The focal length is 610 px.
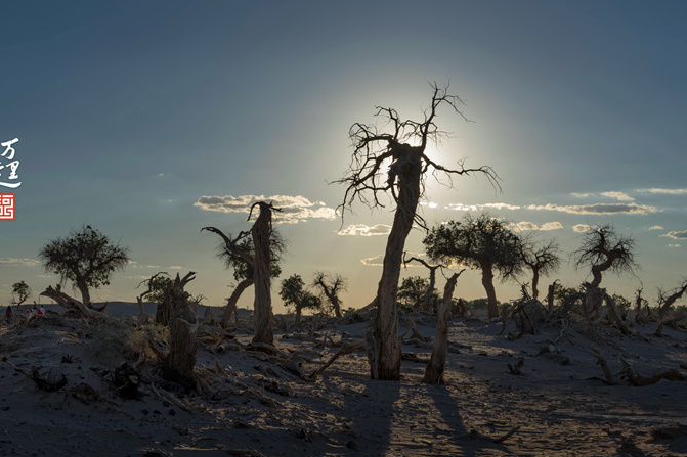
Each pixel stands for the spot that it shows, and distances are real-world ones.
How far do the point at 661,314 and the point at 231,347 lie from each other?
89.7 feet

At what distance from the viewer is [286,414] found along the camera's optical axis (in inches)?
418

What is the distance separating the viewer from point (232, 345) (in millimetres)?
15310

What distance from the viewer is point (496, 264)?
40.6 m

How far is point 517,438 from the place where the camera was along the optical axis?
34.7 ft

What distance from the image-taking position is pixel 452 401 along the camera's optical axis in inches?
547

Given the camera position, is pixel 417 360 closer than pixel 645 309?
Yes

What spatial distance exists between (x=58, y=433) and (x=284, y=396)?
4.92m

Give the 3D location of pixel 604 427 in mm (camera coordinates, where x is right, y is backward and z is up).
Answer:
(4905, -11565, -3755)

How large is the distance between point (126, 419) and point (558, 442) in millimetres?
7002

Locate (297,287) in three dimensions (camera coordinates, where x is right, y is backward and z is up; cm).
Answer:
(-401, -5262, -517)

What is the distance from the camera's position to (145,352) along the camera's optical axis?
1143 centimetres

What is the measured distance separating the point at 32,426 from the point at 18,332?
716cm

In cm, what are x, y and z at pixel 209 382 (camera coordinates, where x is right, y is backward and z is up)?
(-248, -1119, -286)

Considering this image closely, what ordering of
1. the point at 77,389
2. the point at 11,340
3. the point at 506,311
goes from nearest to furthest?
the point at 77,389, the point at 11,340, the point at 506,311

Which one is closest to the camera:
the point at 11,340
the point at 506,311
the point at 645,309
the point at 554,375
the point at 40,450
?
the point at 40,450

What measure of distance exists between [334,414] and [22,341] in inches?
270

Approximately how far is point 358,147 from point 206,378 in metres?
6.84

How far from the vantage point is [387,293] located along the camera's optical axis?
49.4 ft

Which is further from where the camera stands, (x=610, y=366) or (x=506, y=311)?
(x=506, y=311)

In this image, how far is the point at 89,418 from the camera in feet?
28.0

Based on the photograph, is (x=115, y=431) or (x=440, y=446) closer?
(x=115, y=431)

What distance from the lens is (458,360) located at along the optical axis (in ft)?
68.7
